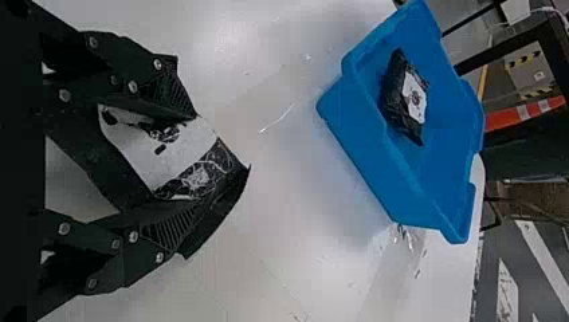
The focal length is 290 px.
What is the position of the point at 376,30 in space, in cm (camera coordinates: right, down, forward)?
(10.0, -14.9, 33.3)

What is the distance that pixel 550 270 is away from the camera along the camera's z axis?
3.632m

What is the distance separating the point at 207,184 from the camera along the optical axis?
7.25 inches

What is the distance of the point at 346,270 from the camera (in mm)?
295

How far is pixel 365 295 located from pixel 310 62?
0.269m

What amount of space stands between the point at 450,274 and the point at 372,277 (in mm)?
188

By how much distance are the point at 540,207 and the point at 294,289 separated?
2153 millimetres

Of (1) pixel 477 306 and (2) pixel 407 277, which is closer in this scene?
(2) pixel 407 277

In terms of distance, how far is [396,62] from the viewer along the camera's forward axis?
0.433m

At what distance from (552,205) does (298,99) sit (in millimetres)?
2137

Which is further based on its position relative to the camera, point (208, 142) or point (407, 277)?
point (407, 277)

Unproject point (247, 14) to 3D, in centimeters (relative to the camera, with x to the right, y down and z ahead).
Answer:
(-4.3, -15.2, 30.2)

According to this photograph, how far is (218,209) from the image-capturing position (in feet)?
0.638

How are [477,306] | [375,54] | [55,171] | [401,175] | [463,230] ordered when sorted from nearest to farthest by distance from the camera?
[55,171] → [401,175] → [463,230] → [375,54] → [477,306]

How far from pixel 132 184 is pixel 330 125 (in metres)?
0.220

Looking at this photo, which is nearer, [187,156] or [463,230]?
[187,156]

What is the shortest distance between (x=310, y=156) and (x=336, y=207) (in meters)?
0.061

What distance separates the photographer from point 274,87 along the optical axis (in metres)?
0.299

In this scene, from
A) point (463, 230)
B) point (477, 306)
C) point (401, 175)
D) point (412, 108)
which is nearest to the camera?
point (401, 175)

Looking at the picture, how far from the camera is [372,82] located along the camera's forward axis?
429mm

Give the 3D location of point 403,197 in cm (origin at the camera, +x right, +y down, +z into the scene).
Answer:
(12.8, 4.3, 32.7)

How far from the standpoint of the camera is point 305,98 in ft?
1.069

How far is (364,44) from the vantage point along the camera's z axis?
0.298 metres
